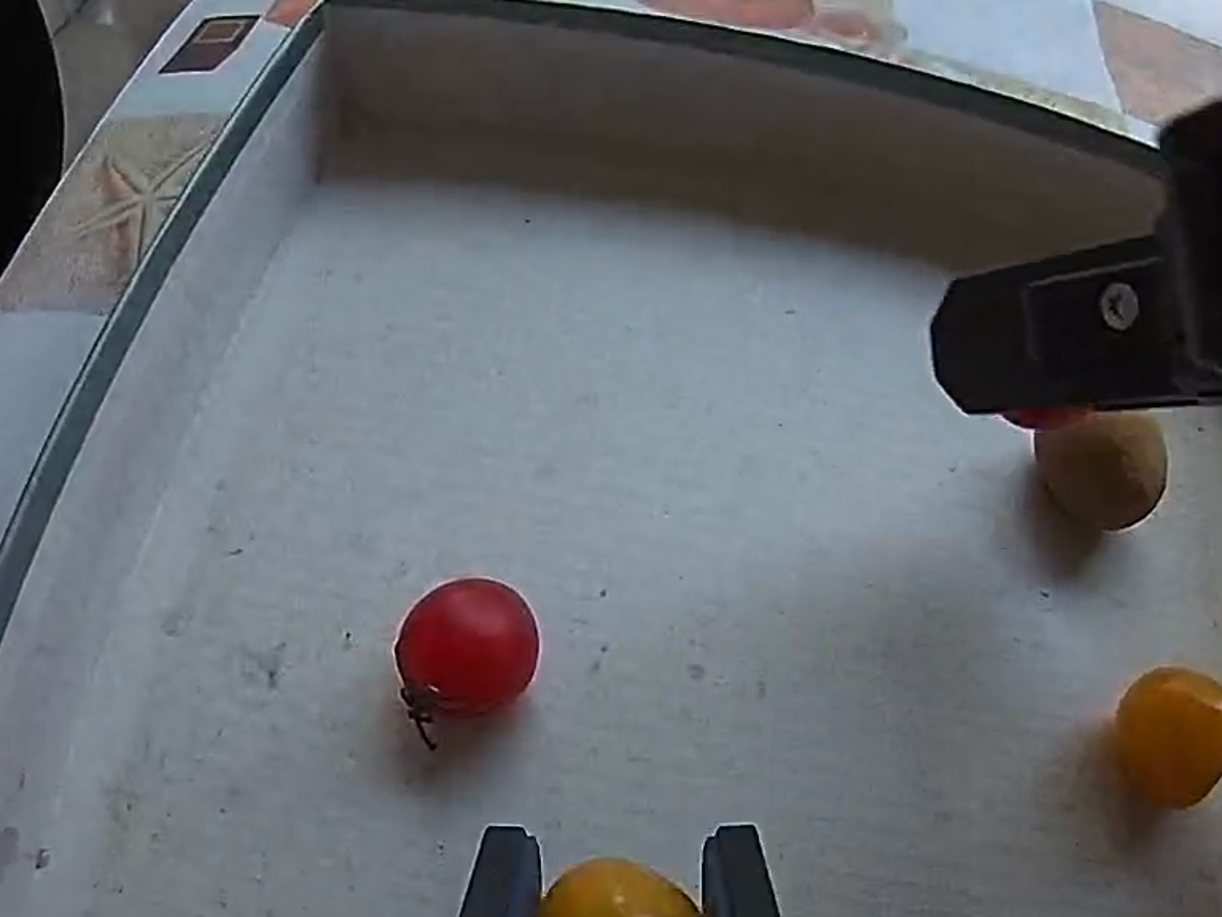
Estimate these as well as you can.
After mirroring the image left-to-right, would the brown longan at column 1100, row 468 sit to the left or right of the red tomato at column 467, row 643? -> Left.
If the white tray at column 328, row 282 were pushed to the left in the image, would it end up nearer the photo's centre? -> No.
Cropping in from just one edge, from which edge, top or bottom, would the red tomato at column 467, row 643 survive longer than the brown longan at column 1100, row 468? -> Top.
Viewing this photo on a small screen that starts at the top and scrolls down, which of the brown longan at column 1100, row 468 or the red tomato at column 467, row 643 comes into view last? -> The red tomato.
